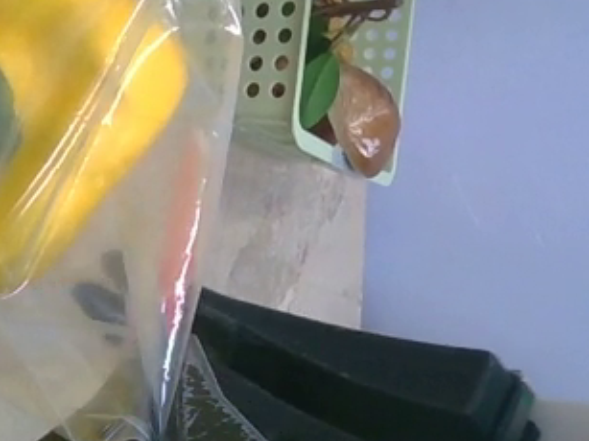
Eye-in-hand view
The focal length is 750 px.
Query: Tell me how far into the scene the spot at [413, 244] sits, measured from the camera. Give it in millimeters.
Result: around 839 millimeters
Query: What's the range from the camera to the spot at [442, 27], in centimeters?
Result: around 79.3 centimeters
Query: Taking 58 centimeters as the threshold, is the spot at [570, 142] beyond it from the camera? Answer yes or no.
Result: yes
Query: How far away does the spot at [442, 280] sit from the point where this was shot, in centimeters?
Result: around 83.3 centimeters
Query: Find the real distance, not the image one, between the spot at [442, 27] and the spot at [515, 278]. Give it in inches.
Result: around 10.7 inches
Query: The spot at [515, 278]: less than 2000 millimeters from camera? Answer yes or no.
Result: yes
